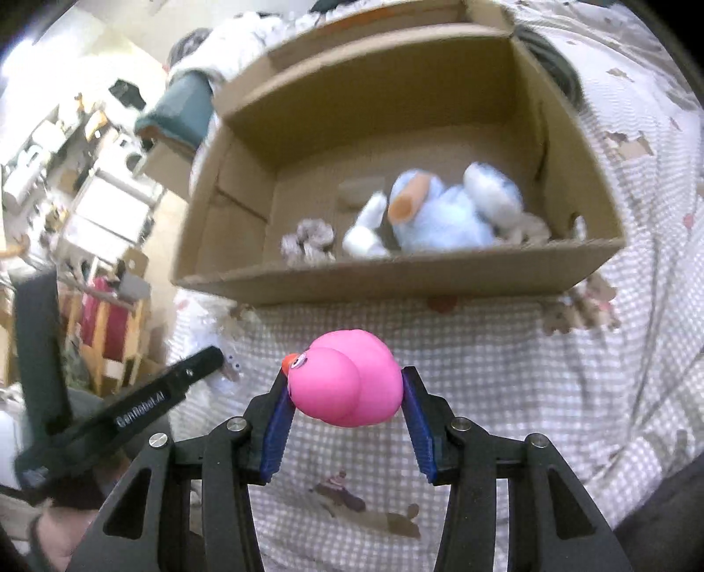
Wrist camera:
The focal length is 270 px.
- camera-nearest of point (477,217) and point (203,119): Point (477,217).
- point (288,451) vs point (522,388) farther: Point (288,451).
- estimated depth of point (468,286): 146 mm.
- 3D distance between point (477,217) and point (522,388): 105 mm.
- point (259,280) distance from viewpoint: 155 mm.
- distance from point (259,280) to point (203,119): 589 mm.
